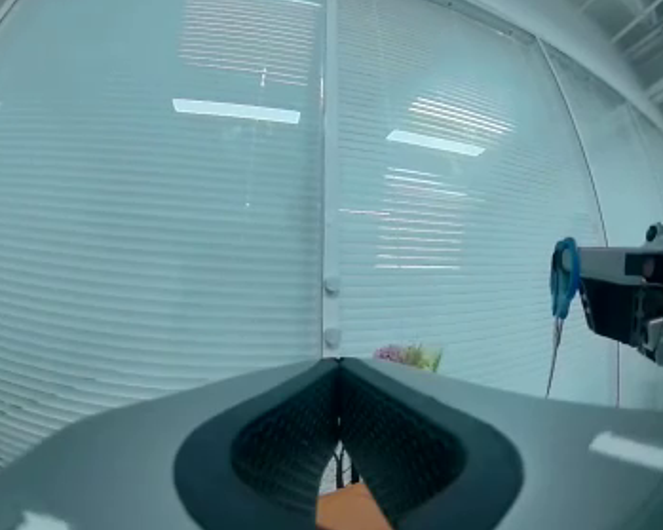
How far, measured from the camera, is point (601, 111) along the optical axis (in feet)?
3.564

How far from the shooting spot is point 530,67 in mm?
955

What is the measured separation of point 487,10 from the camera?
3.010ft

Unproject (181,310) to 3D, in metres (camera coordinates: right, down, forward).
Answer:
(-0.278, 0.090, 0.506)

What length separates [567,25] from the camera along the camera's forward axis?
3.951 feet

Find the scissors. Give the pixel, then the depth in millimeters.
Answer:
[565,282], 234 millimeters

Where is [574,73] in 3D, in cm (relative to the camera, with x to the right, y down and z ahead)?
(138.1, -104.0, 108.0)

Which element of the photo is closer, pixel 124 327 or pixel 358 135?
pixel 124 327

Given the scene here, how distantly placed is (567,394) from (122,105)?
4.758 feet

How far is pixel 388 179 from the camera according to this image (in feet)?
2.155

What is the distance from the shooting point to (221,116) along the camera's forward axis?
22.42 inches

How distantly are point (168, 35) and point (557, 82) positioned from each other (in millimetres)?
1612

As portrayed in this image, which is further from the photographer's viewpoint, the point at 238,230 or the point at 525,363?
the point at 525,363

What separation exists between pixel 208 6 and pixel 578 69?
1.941m

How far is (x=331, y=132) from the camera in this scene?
618mm

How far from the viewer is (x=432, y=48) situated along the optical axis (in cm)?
79.4

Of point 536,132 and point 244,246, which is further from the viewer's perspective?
point 536,132

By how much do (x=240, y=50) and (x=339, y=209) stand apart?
19.85 inches
